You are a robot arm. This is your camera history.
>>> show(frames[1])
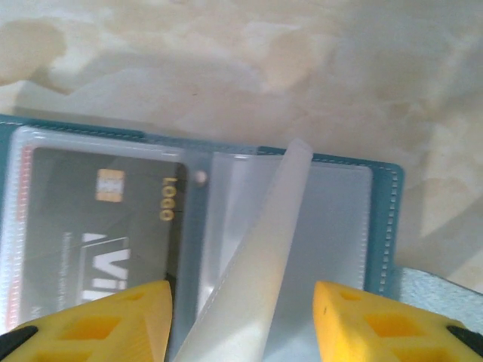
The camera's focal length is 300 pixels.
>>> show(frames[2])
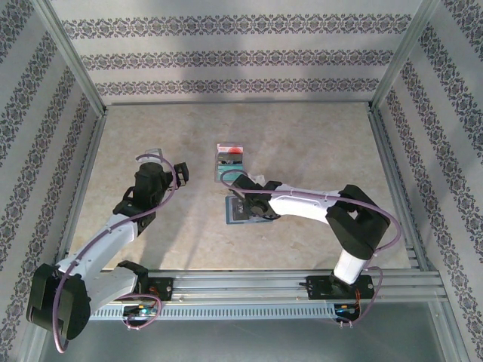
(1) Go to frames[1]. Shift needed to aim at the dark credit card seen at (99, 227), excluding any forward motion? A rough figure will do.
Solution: Lining up the fingers on the dark credit card seen at (99, 227) means moving them 51 millimetres left and 14 millimetres up.
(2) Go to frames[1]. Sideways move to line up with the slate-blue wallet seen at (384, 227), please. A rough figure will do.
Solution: To be in line with the slate-blue wallet seen at (384, 227), the fingertips should slide 56 millimetres right.
